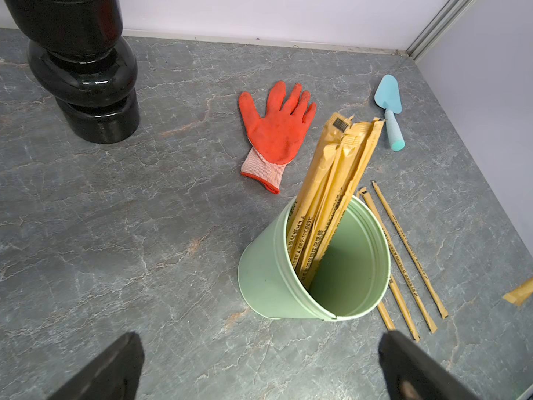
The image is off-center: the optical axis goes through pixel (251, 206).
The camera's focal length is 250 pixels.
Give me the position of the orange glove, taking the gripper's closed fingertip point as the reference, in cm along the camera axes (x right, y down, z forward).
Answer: [3.5, -16.7, 33.1]
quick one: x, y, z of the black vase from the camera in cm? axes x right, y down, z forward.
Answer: [-16.8, -13.4, 23.6]
